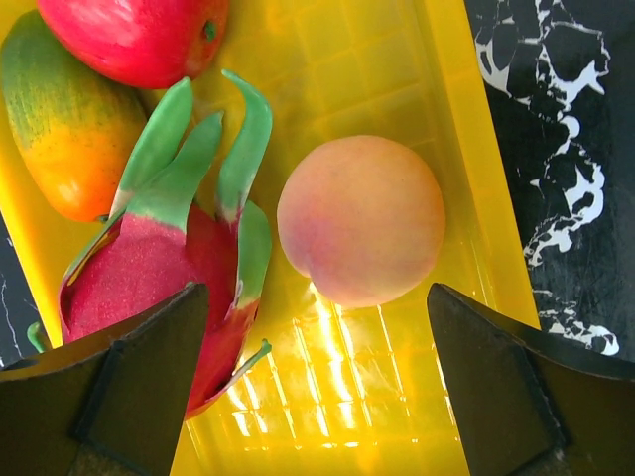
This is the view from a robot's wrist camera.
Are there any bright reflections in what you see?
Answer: Yes, light is glaring off the shiny bottom of the yellow container.
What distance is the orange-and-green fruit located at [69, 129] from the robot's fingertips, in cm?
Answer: 14.9
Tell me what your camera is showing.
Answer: My camera shows several fruits, or fruit models, in a yellow container, with my gripper's fingers at the bottom of the view.
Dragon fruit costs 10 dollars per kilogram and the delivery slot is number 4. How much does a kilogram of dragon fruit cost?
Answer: A kilogram of dragon fruit costs 10 dollars.
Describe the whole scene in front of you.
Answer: A yellow container holds a peach-like fruit, a pink dragon fruit with green leafy tips, an orange-and-green fruit and a shiny red fruit. It sits on a black surface with white marble-like veins. Two dark gripper fingers reach in from the lower corners.
